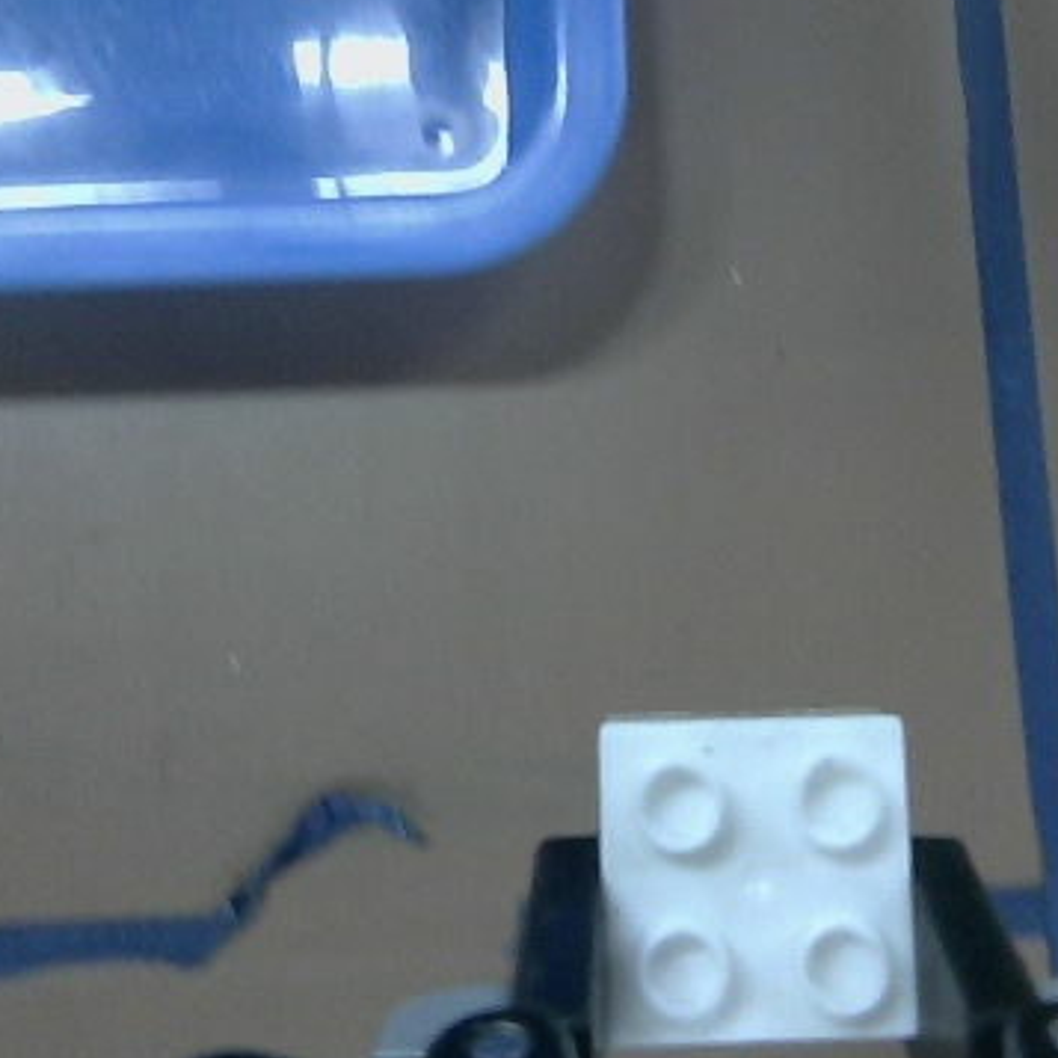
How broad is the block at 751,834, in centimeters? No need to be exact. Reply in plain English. To grasp the block at 751,834, the gripper must open about 3 centimeters.
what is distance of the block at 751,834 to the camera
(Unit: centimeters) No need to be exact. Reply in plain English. Measured from the camera, the block at 751,834 is 14 centimeters away.
